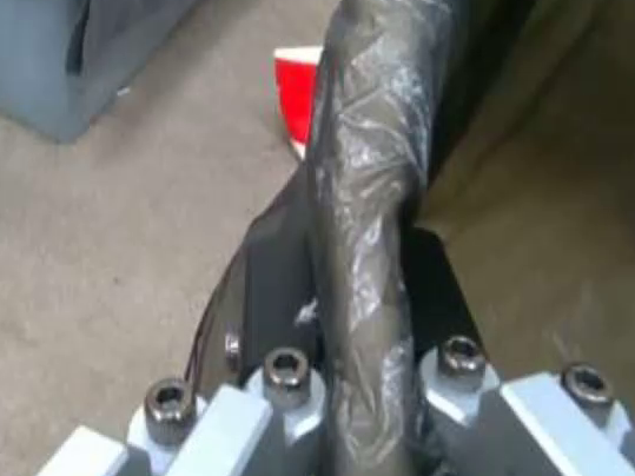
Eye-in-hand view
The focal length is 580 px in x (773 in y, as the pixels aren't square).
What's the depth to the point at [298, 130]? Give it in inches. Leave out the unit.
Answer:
29.4
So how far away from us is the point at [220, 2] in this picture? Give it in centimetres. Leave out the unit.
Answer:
95.7
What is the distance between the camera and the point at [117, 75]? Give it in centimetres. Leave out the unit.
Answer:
69.4
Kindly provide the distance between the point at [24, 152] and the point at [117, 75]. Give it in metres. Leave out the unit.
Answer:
0.136
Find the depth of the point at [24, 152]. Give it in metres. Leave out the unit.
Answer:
0.619
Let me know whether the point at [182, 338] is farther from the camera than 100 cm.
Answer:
No
